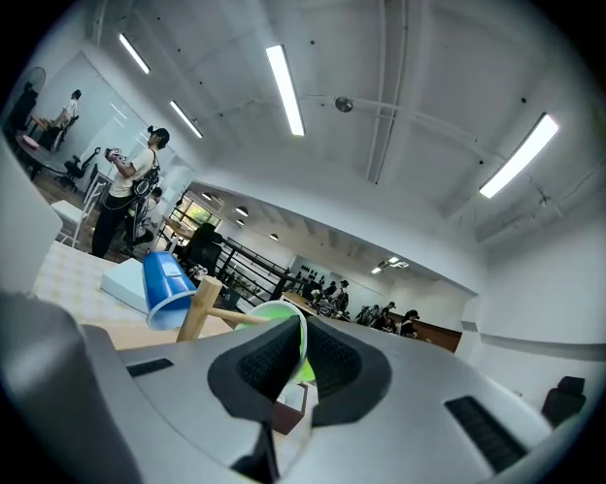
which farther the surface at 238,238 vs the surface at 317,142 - the surface at 238,238
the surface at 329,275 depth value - 5.20 m
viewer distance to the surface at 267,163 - 3.70 m
